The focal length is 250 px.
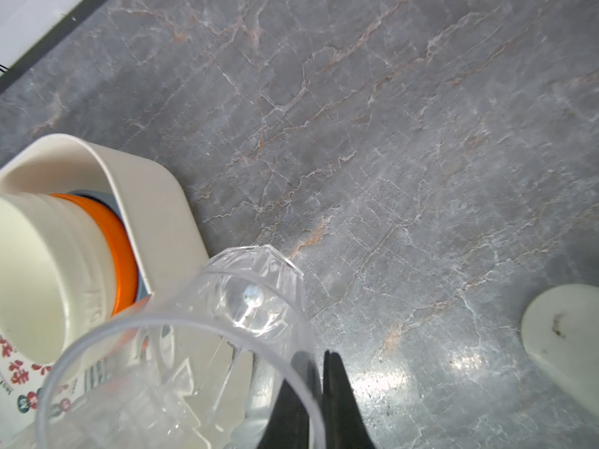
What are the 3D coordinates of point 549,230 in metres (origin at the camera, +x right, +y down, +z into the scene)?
(0.172, 0.004, 0.162)

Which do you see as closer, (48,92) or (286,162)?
(286,162)

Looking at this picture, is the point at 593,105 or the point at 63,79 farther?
the point at 63,79

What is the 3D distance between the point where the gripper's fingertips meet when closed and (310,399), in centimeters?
2.4

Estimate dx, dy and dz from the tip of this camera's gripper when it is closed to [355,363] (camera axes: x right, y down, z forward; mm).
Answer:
(44, 60, 116)

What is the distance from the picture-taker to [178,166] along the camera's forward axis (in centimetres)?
24.3

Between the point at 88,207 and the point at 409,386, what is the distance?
278 millimetres

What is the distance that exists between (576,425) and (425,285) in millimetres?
135

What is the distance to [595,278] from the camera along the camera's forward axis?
0.157 metres

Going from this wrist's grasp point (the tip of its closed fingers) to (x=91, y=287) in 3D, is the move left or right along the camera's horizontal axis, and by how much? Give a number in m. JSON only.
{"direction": "left", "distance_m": 0.138}

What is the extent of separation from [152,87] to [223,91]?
0.248 feet

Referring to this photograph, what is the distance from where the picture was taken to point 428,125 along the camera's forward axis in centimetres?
17.8

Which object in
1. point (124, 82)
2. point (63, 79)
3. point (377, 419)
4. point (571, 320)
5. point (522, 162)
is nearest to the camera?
point (571, 320)

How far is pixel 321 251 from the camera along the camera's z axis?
0.689ft

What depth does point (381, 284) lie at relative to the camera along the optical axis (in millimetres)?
198

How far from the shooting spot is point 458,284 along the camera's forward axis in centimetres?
18.2

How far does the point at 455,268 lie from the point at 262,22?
239mm

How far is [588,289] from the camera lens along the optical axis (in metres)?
0.145

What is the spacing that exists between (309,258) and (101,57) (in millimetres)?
277

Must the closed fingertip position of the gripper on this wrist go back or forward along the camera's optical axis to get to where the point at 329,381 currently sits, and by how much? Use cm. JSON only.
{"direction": "back", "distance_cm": 1.9}

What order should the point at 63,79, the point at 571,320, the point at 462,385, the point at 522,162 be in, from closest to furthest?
the point at 571,320 → the point at 522,162 → the point at 462,385 → the point at 63,79

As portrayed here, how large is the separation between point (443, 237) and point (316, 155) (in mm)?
114

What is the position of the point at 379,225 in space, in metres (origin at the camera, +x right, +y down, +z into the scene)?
(0.063, 0.001, 0.195)

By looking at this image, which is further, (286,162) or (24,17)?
(24,17)

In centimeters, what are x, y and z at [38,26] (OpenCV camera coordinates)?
(-28.8, -20.7, 29.3)

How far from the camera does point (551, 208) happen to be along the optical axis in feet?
0.528

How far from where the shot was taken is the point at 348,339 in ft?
0.689
